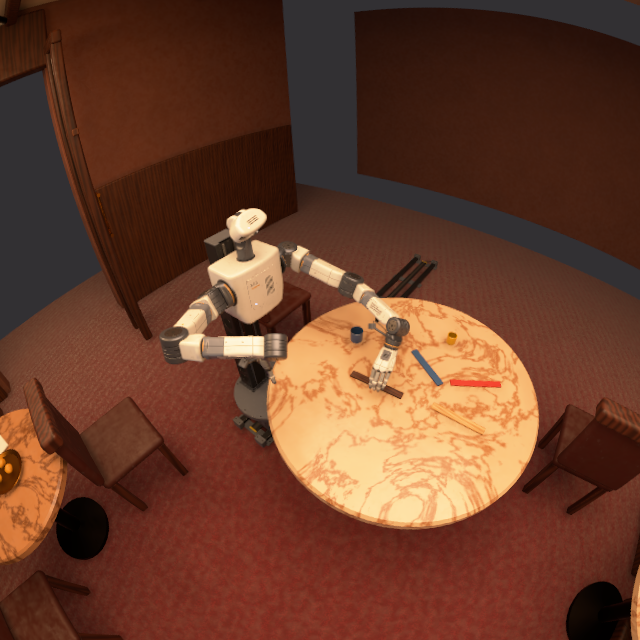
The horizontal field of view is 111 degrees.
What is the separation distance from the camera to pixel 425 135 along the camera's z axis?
15.607ft

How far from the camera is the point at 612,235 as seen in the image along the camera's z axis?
3513mm

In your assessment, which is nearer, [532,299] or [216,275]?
[216,275]

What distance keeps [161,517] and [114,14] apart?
3.941 meters

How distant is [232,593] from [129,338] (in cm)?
236.4

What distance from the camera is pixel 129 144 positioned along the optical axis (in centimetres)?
243.5

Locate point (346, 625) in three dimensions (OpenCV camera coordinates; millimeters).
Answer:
(129, 1492, 1126)

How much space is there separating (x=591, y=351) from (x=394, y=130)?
4.675m

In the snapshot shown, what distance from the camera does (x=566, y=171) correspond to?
3566 millimetres

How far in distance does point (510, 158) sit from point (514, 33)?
78.75 inches

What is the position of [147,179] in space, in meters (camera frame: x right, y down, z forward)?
(-1.674, -1.364, 2.715)

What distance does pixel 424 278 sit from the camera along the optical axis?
10.607 ft

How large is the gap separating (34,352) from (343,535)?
3.513 metres

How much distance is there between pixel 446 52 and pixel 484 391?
5.135 m

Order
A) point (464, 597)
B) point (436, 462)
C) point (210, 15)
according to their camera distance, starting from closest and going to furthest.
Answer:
point (436, 462) → point (464, 597) → point (210, 15)

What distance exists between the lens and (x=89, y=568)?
4.052ft

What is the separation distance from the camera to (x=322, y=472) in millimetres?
1063

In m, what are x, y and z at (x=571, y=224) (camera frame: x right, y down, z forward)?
(3.882, -1.474, 3.933)

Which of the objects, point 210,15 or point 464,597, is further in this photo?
point 210,15

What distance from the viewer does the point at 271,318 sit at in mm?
2173

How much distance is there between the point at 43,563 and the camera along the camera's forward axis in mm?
1169

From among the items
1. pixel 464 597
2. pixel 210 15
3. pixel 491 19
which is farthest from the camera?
pixel 491 19

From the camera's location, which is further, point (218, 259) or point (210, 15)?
point (210, 15)
